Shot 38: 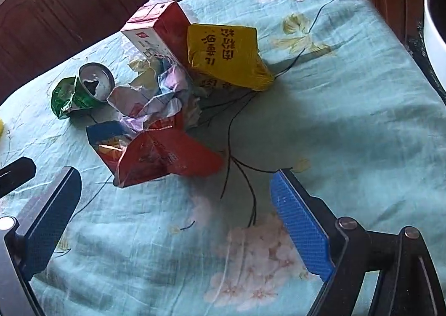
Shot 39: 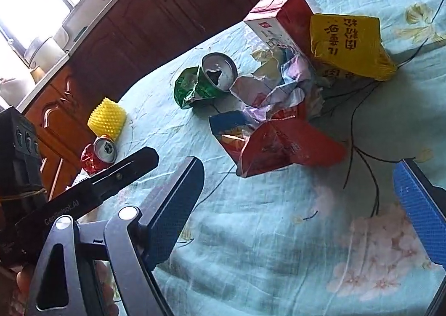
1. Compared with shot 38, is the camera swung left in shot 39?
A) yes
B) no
A
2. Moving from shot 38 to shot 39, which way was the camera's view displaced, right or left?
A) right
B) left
B
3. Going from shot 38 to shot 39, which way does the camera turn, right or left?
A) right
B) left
B
